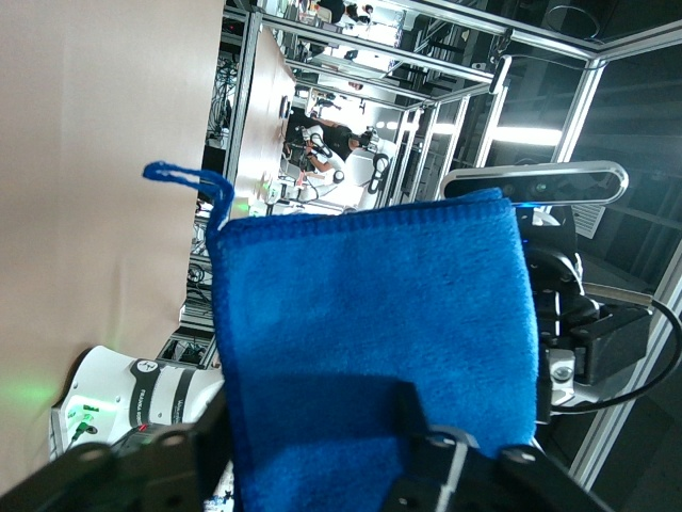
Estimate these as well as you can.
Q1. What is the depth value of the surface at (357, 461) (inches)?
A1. Approximately 5.3 inches

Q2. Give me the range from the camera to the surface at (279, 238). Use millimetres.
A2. Approximately 132 millimetres

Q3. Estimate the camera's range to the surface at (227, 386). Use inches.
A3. Approximately 5.1 inches

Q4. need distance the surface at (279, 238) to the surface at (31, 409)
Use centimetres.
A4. Approximately 73.4 centimetres

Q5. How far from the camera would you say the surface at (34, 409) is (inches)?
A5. Approximately 25.5 inches

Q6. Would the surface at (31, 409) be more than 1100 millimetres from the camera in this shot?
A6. No

